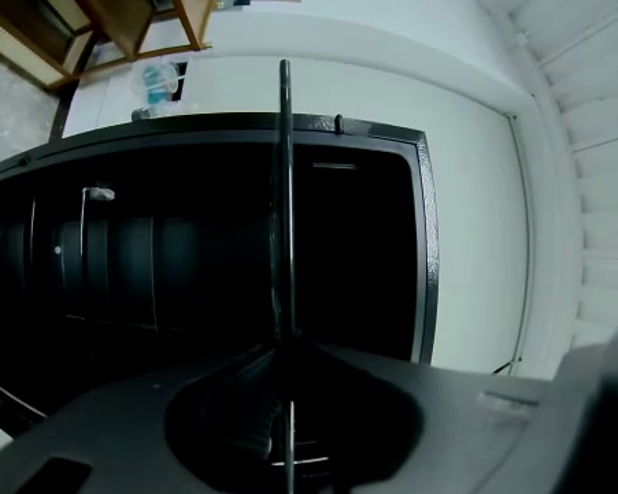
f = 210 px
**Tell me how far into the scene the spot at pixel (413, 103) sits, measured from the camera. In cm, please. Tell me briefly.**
The distance from the camera to the spot at pixel (413, 103) is 84.3 cm.

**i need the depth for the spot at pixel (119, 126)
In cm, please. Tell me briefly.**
The spot at pixel (119, 126) lies at roughly 14.0 cm from the camera.

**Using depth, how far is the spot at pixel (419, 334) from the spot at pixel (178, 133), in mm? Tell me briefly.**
Between the spot at pixel (419, 334) and the spot at pixel (178, 133), the distance is 322 mm.

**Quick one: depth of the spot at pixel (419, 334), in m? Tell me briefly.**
In this image, the depth of the spot at pixel (419, 334) is roughly 0.209 m.

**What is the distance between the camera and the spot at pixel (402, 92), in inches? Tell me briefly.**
The estimated depth of the spot at pixel (402, 92) from the camera is 32.6 in.

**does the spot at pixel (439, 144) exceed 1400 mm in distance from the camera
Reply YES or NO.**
NO

